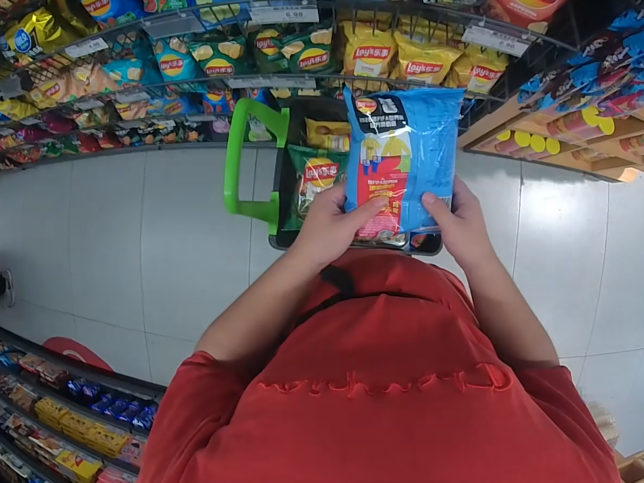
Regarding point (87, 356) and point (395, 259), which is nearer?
point (395, 259)

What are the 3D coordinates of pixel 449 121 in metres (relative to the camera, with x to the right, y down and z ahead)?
(0.142, -0.139, 0.342)

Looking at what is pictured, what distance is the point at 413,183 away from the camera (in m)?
0.37

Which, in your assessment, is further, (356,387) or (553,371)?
(553,371)

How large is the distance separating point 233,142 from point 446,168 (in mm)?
366

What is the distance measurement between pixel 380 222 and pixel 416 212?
48 mm

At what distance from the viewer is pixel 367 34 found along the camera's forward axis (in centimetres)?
55.2

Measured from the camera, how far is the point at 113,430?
1.08 metres

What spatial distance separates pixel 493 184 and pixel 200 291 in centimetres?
141.8

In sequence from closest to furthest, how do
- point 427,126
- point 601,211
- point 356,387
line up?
point 356,387, point 427,126, point 601,211

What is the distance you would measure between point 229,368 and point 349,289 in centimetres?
17.0

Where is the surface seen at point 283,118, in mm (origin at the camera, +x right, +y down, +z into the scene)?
(-94, -289, 744)

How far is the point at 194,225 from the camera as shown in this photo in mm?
1411

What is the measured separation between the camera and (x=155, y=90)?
2.312 feet

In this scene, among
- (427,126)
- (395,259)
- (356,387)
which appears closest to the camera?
(356,387)

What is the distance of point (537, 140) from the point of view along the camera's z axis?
997 mm

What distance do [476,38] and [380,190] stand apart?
0.28 m

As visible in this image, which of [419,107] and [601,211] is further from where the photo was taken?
[601,211]

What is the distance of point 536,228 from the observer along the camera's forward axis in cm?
131.0

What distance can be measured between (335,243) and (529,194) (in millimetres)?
1316

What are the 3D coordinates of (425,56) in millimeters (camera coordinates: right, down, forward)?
(185, -353, 535)

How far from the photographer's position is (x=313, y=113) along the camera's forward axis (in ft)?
2.77

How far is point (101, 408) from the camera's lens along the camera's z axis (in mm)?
1162
